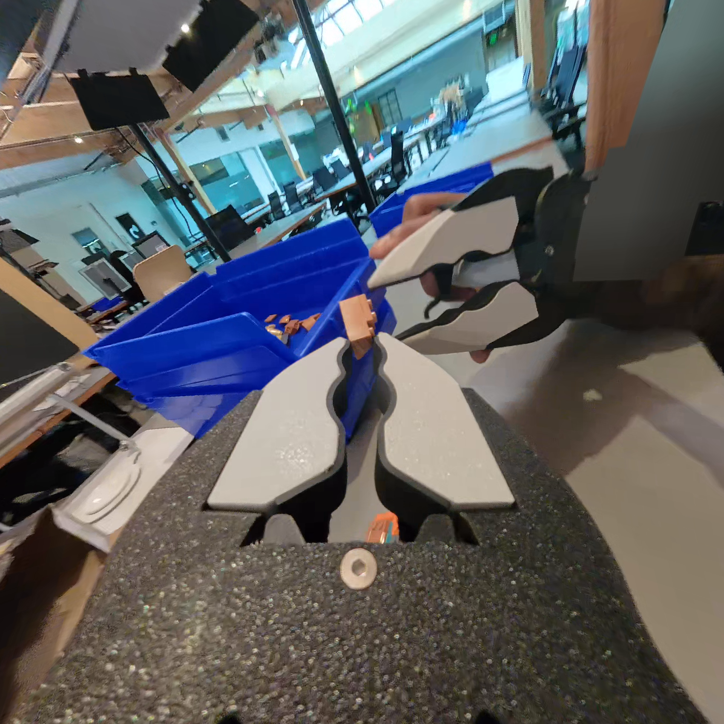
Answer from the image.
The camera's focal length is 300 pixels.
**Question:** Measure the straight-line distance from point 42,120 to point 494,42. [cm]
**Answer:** The distance is about 722.1 cm.

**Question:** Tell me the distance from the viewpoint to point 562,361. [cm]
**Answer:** I'd estimate 30.4 cm.

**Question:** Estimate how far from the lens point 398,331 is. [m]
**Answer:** It's about 0.467 m away.

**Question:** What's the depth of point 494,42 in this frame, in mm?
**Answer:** About 4871 mm.

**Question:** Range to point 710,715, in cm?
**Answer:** Roughly 13.0 cm.

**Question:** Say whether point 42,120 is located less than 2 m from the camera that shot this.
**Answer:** Nope

